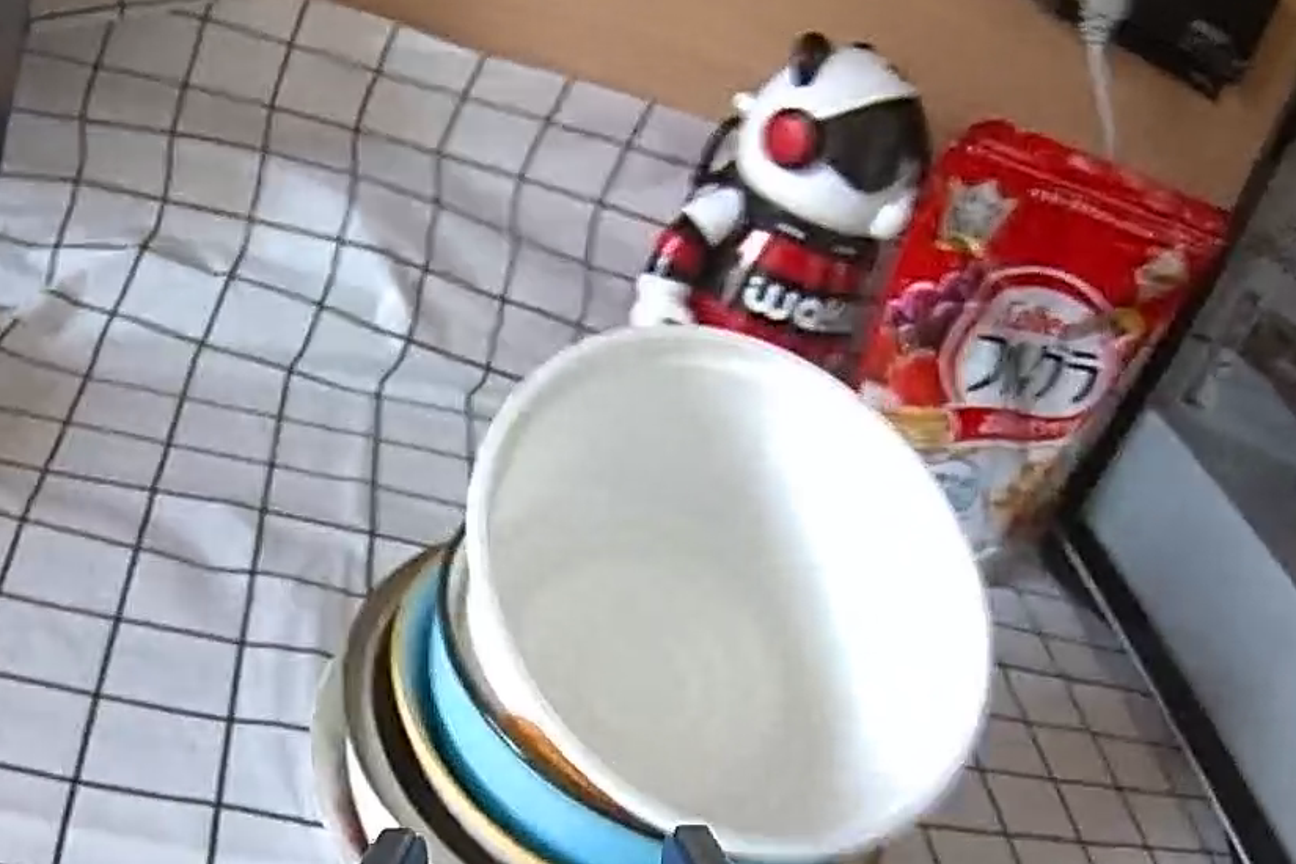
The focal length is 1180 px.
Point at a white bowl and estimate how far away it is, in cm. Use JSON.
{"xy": [724, 585], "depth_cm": 34.0}
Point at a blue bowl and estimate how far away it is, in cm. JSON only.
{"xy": [550, 819], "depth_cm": 28.6}
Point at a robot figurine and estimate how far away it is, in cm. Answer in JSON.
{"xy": [776, 237], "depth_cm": 53.1}
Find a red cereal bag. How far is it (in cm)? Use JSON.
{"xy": [1039, 272], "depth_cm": 55.7}
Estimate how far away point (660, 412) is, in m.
0.327
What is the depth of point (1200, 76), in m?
0.578
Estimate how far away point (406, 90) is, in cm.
57.8
